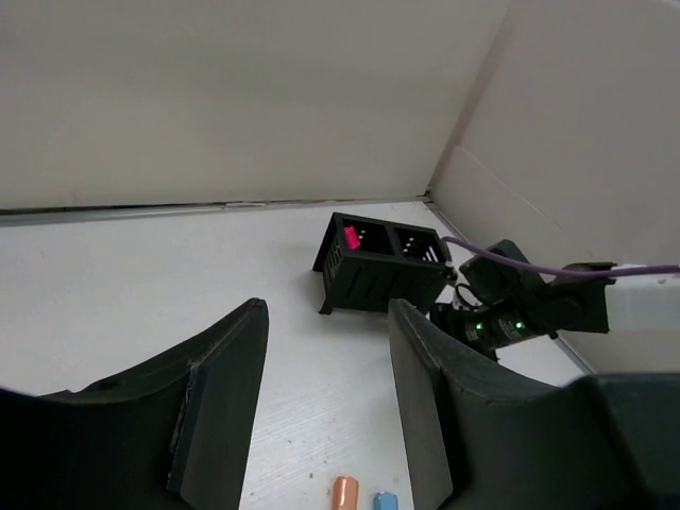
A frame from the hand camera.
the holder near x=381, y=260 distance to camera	23.7 inches
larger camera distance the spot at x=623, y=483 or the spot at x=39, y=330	The spot at x=39, y=330
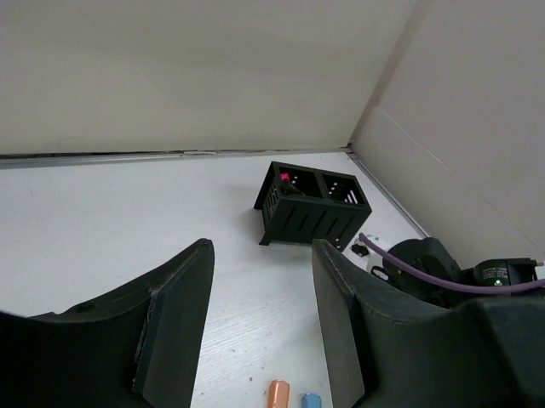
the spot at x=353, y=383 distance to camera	3.0 inches
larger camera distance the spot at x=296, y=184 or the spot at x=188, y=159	The spot at x=188, y=159
